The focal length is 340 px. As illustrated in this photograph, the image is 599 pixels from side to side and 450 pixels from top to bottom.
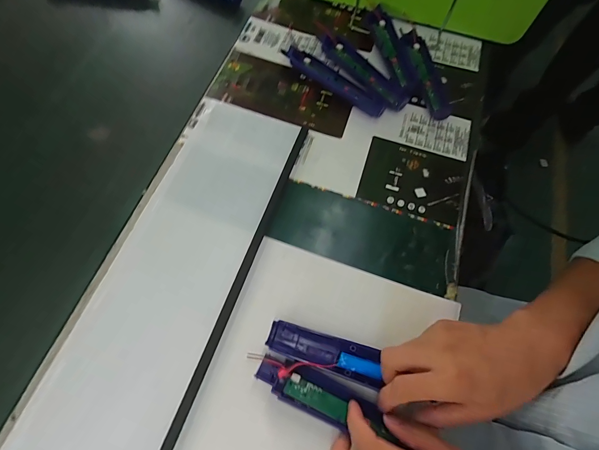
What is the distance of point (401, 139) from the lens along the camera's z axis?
46.4 cm

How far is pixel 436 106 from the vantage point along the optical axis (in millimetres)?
486

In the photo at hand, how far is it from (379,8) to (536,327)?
1.656 ft

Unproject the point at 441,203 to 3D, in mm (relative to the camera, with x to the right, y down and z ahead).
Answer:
(180, -27, 426)

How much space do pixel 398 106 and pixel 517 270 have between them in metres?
1.079

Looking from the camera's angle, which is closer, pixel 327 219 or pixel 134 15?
pixel 327 219

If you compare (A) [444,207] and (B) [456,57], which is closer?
(A) [444,207]

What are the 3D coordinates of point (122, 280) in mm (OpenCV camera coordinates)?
(-176, 56, 340)

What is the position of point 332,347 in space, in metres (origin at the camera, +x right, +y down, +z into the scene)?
(0.034, 0.125, 0.344)

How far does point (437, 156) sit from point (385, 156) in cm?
7.1

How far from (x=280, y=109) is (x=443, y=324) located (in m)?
0.344

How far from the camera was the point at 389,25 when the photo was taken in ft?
1.770

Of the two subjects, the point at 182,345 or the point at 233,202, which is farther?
the point at 233,202

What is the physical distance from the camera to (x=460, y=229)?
41.6cm

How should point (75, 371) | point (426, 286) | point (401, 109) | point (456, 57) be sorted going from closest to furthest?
point (75, 371)
point (426, 286)
point (401, 109)
point (456, 57)

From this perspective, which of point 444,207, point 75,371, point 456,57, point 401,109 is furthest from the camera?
point 456,57

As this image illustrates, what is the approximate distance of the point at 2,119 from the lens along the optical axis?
1.454ft

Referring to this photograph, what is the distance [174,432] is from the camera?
0.309 meters

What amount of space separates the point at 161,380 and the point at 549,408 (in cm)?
33.7

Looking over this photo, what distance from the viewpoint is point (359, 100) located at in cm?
47.9

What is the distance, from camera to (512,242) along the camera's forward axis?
3.983 ft

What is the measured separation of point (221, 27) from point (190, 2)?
67 millimetres

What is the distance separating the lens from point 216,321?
0.352 metres
